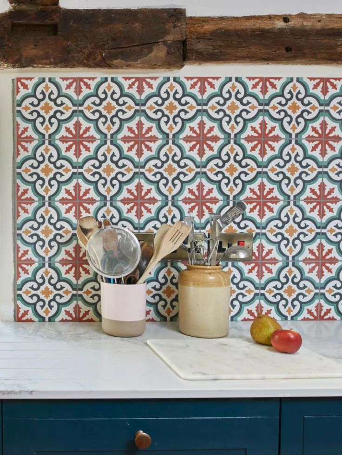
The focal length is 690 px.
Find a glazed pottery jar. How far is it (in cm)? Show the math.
Location: (204, 301)
Edge pixels: (202, 266), (206, 337)
Span in pixels = √((206 - 202)² + (337 - 266)²) = 71 px
Actual span ≈ 20.1 cm
Depth = focal length · actual span / span in pixels = 690 · 20.1 / 71 = 195.3 cm
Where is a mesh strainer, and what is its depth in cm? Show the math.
Location: (113, 252)
Edge pixels: (87, 244), (139, 259)
Span in pixels = √((139 - 87)² + (259 - 244)²) = 54 px
Actual span ≈ 15.3 cm
Depth = focal length · actual span / span in pixels = 690 · 15.3 / 54 = 195.5 cm
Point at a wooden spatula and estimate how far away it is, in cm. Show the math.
Location: (166, 244)
Edge pixels: (137, 283), (183, 222)
Span in pixels = √((183 - 137)² + (283 - 222)²) = 76 px
Actual span ≈ 21.6 cm
Depth = focal length · actual span / span in pixels = 690 · 21.6 / 76 = 196.1 cm
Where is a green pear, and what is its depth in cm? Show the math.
Location: (264, 329)
Edge pixels: (257, 342), (270, 316)
Span in pixels = √((270 - 257)² + (342 - 316)²) = 29 px
Actual span ≈ 7.9 cm
Depth = focal length · actual span / span in pixels = 690 · 7.9 / 29 = 188.0 cm
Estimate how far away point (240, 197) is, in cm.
215.7
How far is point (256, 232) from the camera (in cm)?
216.4
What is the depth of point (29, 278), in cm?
212.6
